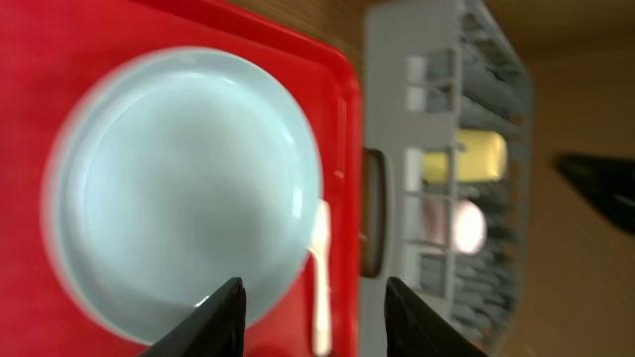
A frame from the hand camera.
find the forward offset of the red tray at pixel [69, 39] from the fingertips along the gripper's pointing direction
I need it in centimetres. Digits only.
10
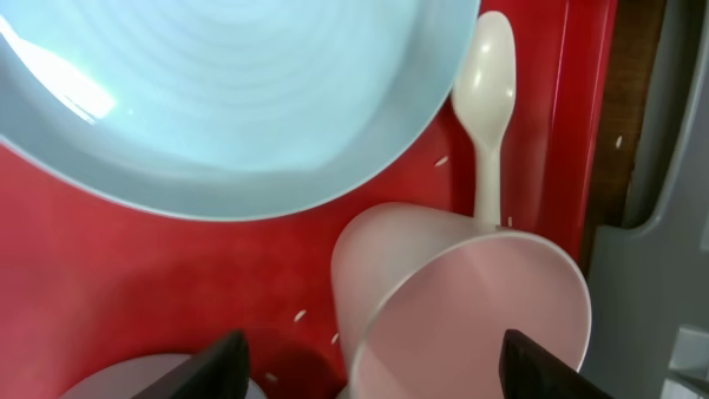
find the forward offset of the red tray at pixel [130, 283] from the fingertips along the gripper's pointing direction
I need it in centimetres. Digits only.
5
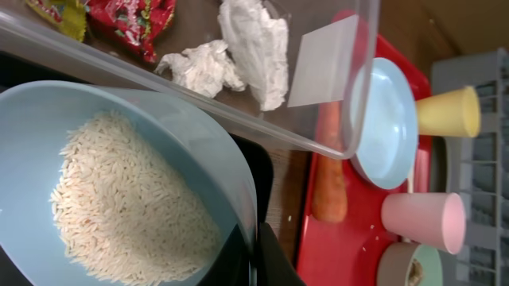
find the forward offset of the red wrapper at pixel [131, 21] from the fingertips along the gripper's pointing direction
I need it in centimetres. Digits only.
13
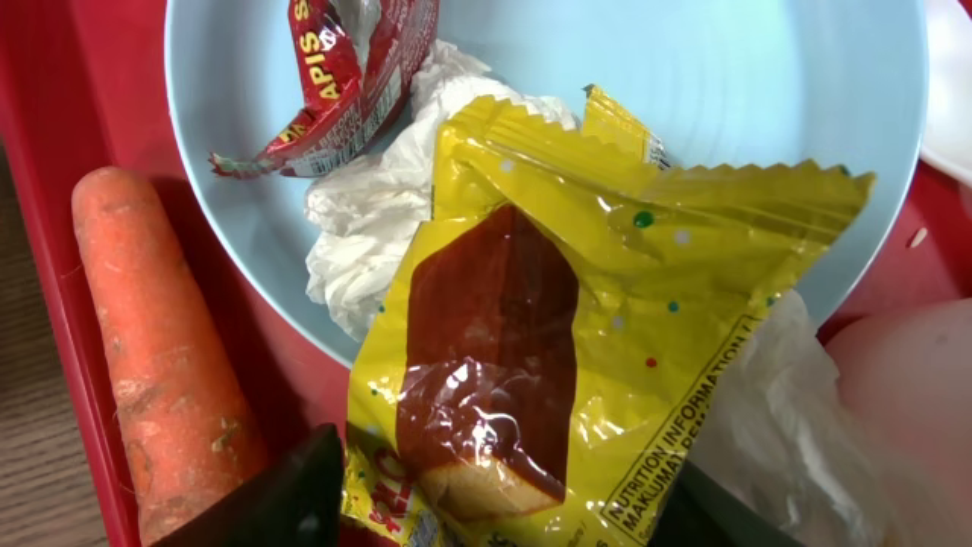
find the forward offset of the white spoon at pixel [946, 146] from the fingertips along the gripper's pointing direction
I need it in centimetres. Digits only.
6
